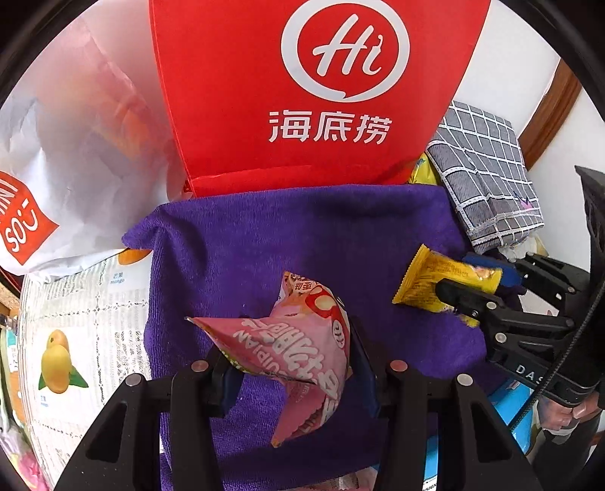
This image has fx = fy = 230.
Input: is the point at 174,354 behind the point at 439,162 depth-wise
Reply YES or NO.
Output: NO.
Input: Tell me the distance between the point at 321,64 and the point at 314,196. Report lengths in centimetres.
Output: From the point at 321,64 to the point at 314,196 it is 10.9 centimeters.
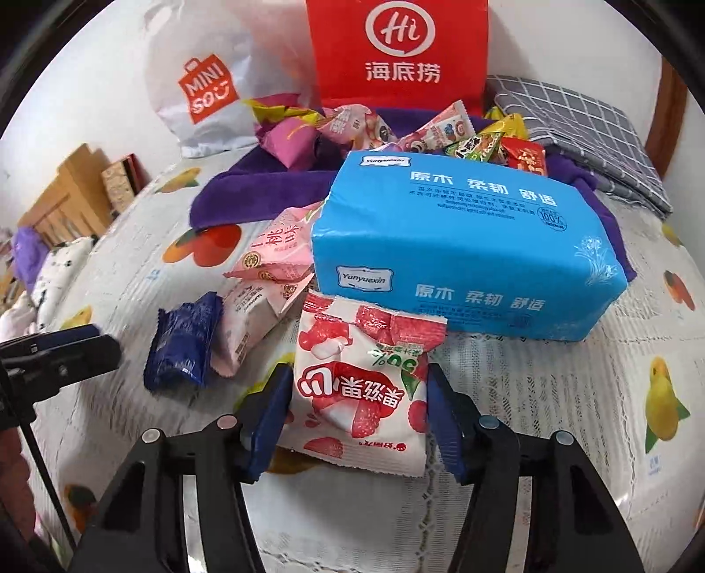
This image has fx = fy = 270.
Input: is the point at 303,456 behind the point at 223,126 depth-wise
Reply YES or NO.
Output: NO.
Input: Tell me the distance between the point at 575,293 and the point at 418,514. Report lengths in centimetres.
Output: From the point at 575,293 to the point at 418,514 it is 11.8 centimeters.
